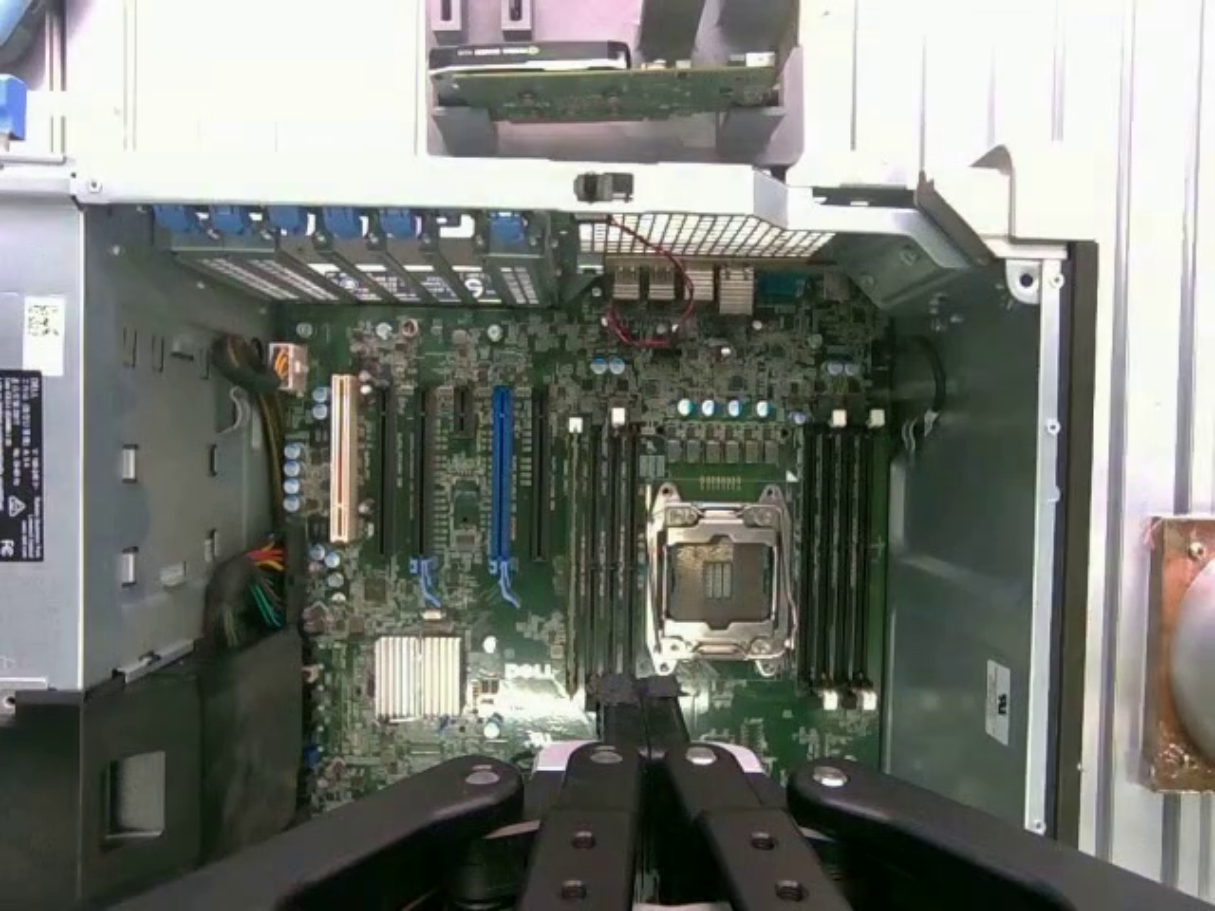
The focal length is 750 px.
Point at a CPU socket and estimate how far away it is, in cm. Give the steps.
Pixel: (718, 593)
Edges: (721, 503), (721, 659)
Apparent size = 659 - 503 = 156 px
Real size ≈ 8.4 cm
Distance = focal length × real size / apparent size = 750 × 8.4 / 156 = 40.4 cm
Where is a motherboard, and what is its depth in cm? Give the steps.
Pixel: (545, 501)
Edges: (309, 558), (884, 512)
Apparent size = √((884 - 309)² + (558 - 512)²) = 577 px
Real size ≈ 30.9 cm
Distance = focal length × real size / apparent size = 750 × 30.9 / 577 = 40.2 cm
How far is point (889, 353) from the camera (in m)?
0.405
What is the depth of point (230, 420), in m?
0.354
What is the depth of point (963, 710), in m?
0.327
